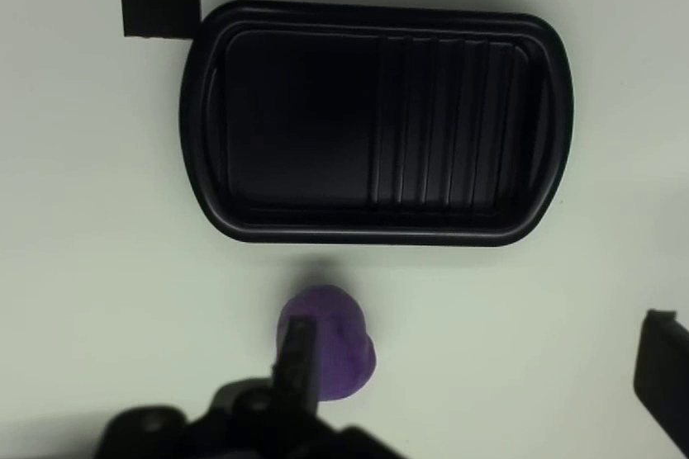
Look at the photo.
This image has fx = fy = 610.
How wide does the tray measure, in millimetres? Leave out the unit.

153

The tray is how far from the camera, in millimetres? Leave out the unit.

411

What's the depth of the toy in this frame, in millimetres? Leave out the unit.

400

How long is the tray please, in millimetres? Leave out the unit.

254

